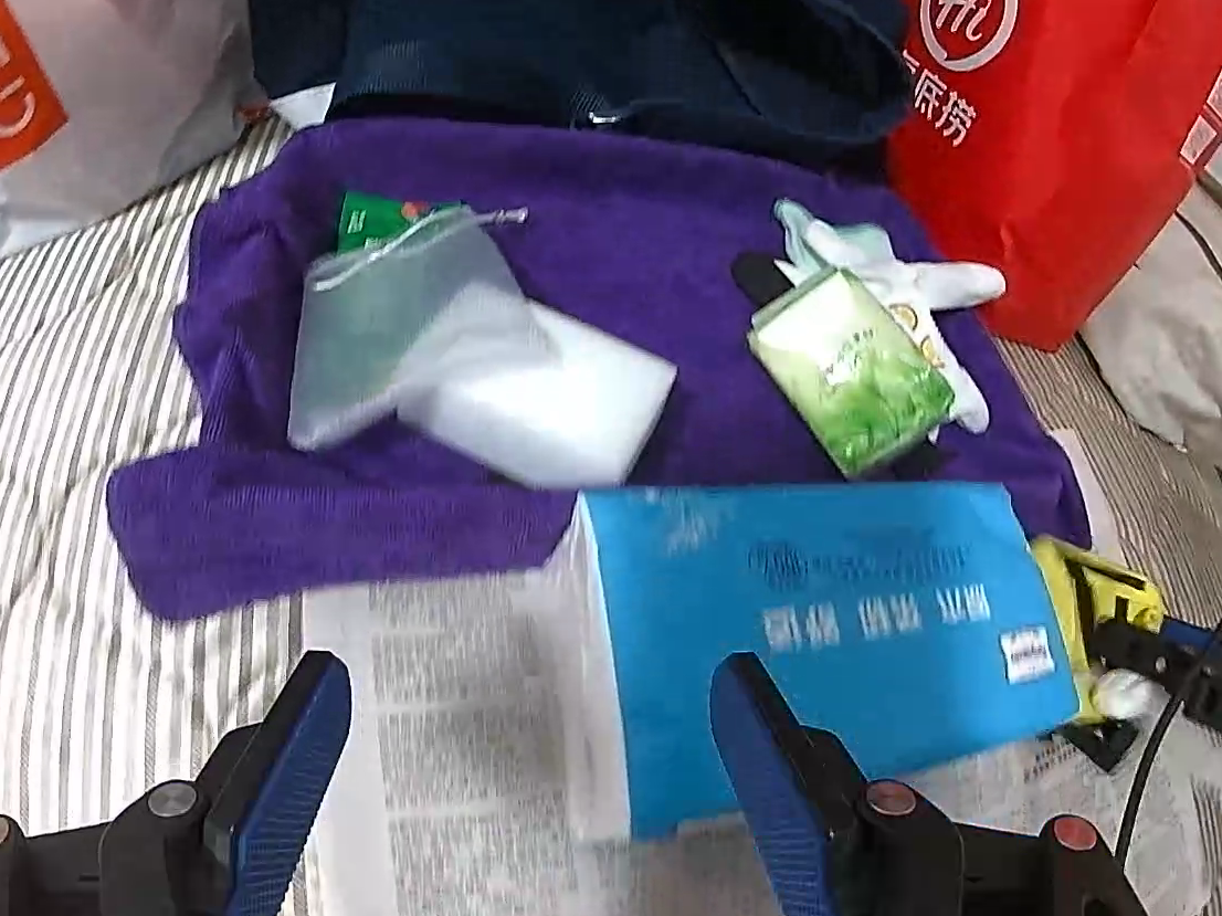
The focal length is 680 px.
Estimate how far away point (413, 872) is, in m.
0.166
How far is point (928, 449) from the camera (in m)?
0.251
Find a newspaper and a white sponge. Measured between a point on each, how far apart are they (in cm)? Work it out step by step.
Newspaper: pixel (498, 828), depth ≈ 17.6 cm
White sponge: pixel (554, 408), depth ≈ 20.6 cm
Gap across the image ≈ 12.2 cm
Depth gap = 20.6 − 17.6 = 3.0 cm
Total distance = √(gap across the image² + depth gap²) = √(12.2² + 3.0²) = 12.6 cm
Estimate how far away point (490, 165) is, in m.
0.300
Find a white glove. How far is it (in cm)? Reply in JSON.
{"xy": [951, 275], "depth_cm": 26.2}
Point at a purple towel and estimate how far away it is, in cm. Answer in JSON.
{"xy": [344, 518], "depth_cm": 18.4}
